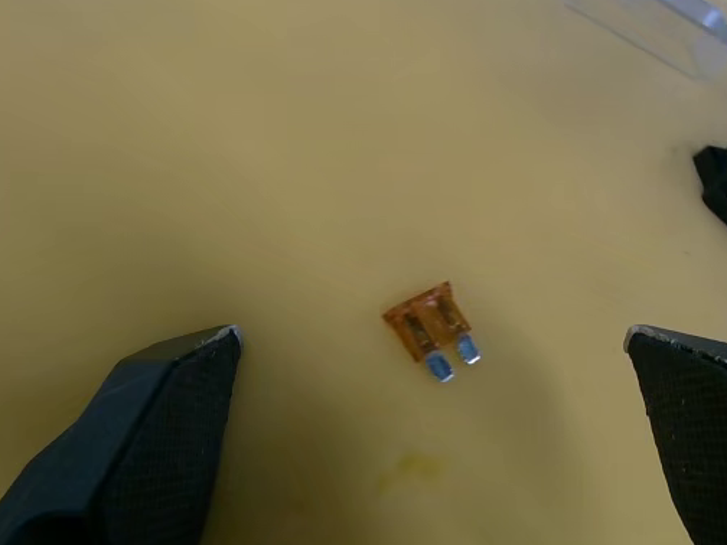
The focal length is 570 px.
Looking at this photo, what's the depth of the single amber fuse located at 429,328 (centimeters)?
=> 12cm
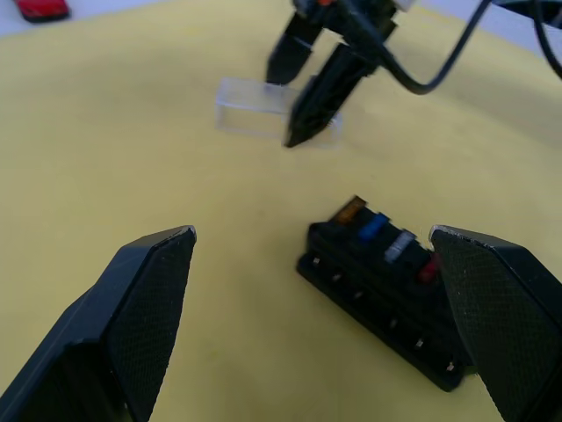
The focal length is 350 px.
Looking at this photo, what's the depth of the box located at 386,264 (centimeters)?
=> 17cm
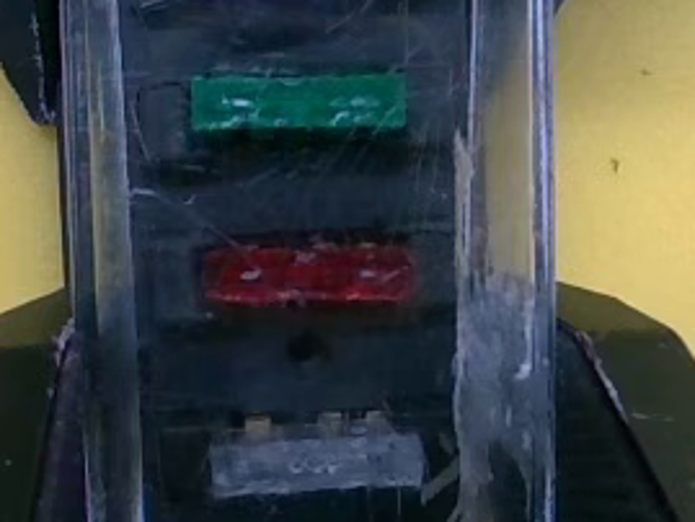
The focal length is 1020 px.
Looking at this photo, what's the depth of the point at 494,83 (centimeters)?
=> 9cm
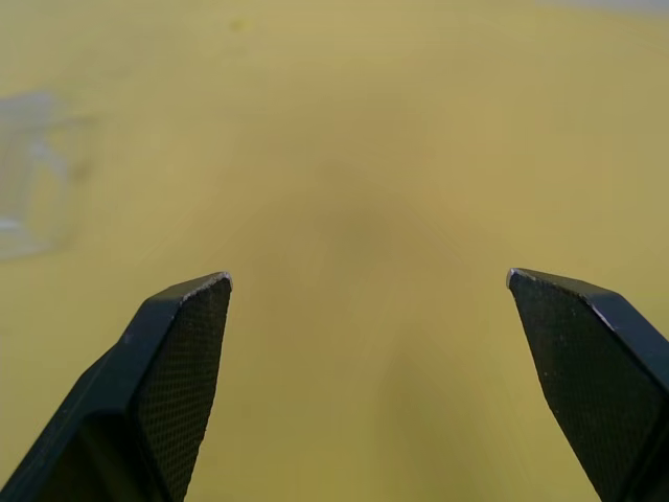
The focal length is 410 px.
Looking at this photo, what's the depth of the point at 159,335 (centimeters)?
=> 7cm
